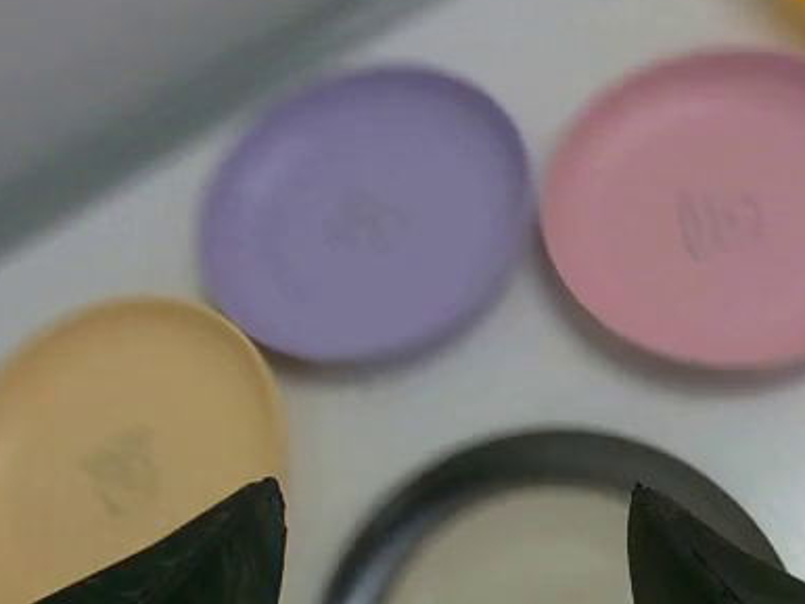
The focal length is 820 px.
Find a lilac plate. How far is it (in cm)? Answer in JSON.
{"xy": [366, 220], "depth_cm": 48.3}
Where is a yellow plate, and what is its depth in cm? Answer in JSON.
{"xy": [134, 412], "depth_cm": 45.9}
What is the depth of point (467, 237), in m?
0.467
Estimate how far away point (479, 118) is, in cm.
49.0
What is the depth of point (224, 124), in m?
0.536
